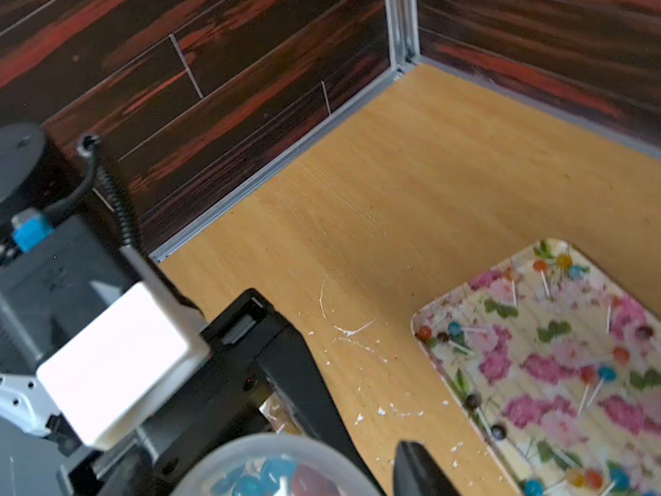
Input: Depth to the spot at (389, 65), please. Roughly is fine. Answer in a sentence.
Output: It's about 91 centimeters away.
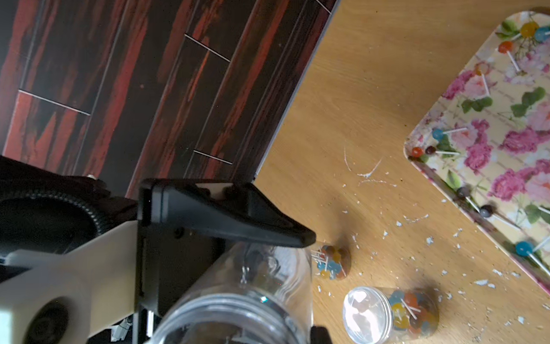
Input: Depth to the tray at (421, 162), please. Roughly is fine. Answer in a sentence.
Output: It's about 40 centimeters away.
